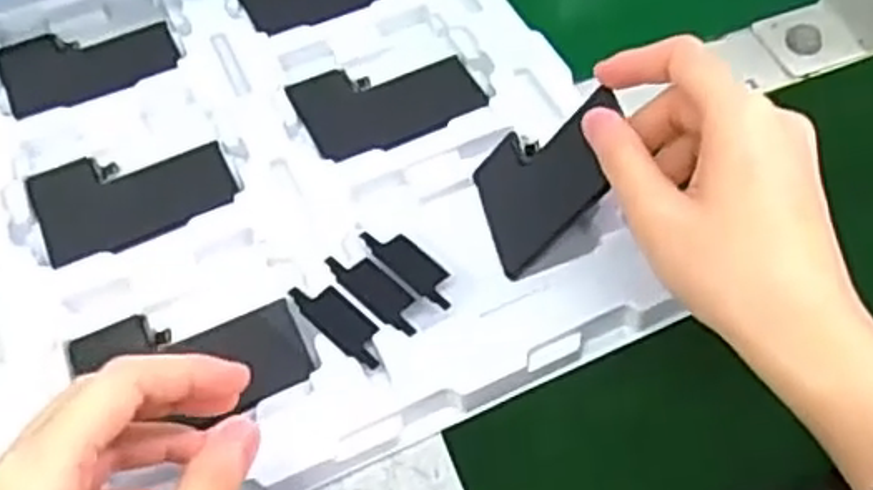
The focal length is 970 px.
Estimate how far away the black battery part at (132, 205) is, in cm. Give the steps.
Opposite edges: (38, 226), (226, 162)
Actual size ≈ 8.4 cm
Size in the image = √((226 - 38)² + (226 - 162)²) = 199 px
Distance from the camera = focal length · actual size / size in the image = 970 · 8.4 / 199 = 40.9 cm
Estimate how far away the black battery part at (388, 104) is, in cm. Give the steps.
Opposite edges: (303, 125), (476, 81)
Actual size ≈ 8.1 cm
Size in the image = √((476 - 303)² + (125 - 81)²) = 179 px
Distance from the camera = focal length · actual size / size in the image = 970 · 8.1 / 179 = 43.9 cm
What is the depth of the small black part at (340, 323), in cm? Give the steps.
Opposite edges: (292, 288), (378, 366)
Actual size ≈ 4.3 cm
Size in the image = √((378 - 292)² + (366 - 288)²) = 116 px
Distance from the camera = focal length · actual size / size in the image = 970 · 4.3 / 116 = 36.0 cm
